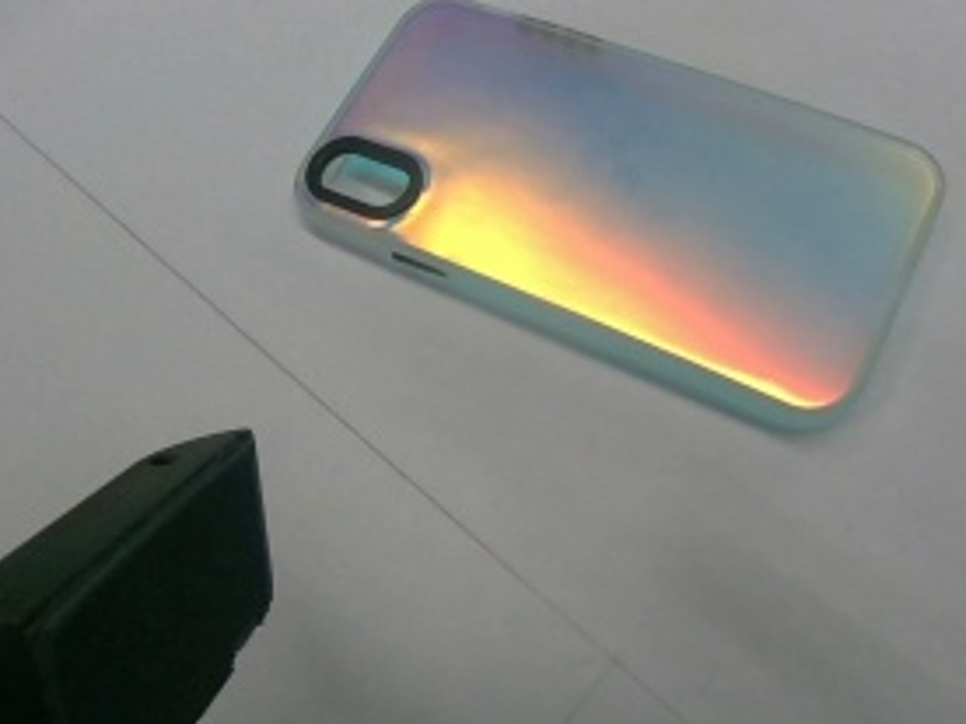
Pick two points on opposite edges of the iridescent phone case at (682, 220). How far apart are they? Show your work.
True span ≈ 14.9 cm
Opposite edges: (359, 84), (894, 309)
Span in the image = √((894 - 359)² + (309 - 84)²) = 580 px
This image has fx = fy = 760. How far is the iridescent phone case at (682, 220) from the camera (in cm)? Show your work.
Depth = focal length · true span / span in the image = 760 · 14.9 / 580 = 19.5 cm
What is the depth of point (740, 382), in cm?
16.7
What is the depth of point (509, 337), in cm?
18.1
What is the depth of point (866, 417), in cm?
16.4
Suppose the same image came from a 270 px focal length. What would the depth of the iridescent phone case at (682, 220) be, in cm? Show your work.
Depth = focal length · true span / span in the image = 270 · 14.9 / 580 = 6.9 cm
